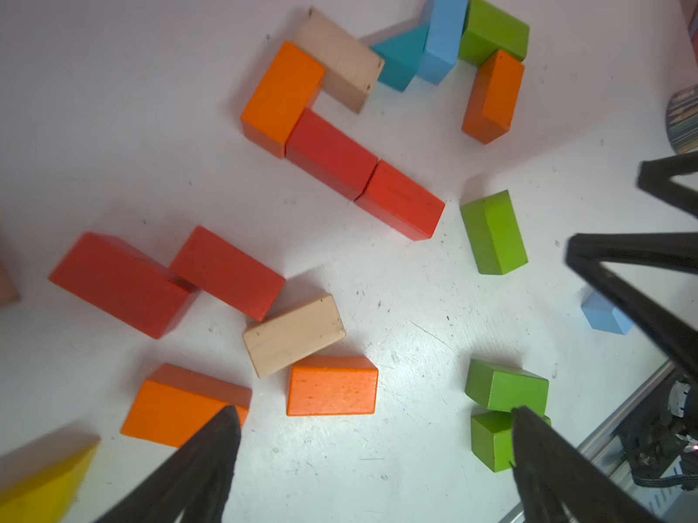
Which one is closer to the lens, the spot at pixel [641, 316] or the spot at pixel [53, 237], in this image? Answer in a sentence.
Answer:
Out of the spot at pixel [641, 316] and the spot at pixel [53, 237], closest to the camera is the spot at pixel [641, 316].
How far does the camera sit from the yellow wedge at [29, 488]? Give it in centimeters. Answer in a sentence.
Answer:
The distance from the camera to the yellow wedge at [29, 488] comes out to 16.0 cm.
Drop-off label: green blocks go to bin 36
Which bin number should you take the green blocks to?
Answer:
The green blocks should go to bin 36.
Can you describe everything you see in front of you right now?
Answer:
I see a number of toy blocks scattered about, in red, orange, green, blue, teal, yellow and plain wood colours. Some are touching one another, while others sit apart. Dark gripper parts reach into view from the right and the bottom.
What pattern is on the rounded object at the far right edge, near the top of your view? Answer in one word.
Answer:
Stripes
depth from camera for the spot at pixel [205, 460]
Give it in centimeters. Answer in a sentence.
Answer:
The spot at pixel [205, 460] appears at a camera distance of 8.0 cm.
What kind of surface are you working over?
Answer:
I'm working over a flat, whitish surface with some small marks on it.
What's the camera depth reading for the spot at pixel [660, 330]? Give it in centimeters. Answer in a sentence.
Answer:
Judging by eye, the spot at pixel [660, 330] is 11.4 cm from the camera.
